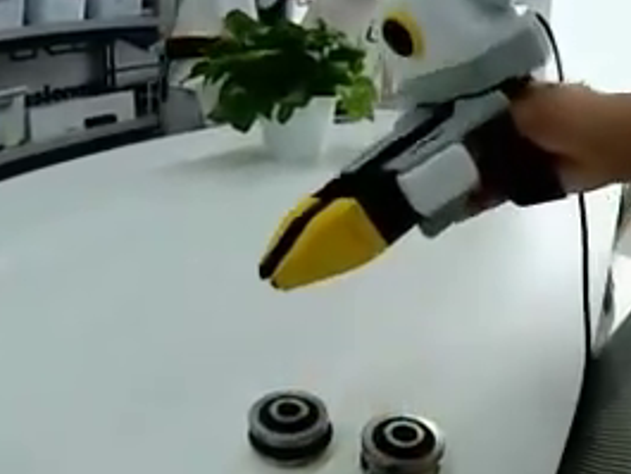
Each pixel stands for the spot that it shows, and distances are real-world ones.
Input: Based on this photo, what's the distance between the point at 258,339 and the point at 203,434? A rough figure will do. Tell me briefly.
Output: My estimate is 11 cm.
Input: Distance from the point at 146,134 to the point at 129,44? A rough figure will do. Tell me briefly.
Output: About 62 cm apart.
Input: Please tell me the depth of the point at 122,206 as seen from the camera. A rough figure will do. Tell me briefly.
Output: I'd say 71 cm.
Input: how far the point at 122,129 from the point at 215,353
A rough figure will do. Tell me briefly.
Output: Around 246 cm, point to point.
Input: Work out which of the point at 146,134 and the point at 203,434 is closer to the camera. Tell me briefly.
Output: The point at 203,434 is nearer the lens.
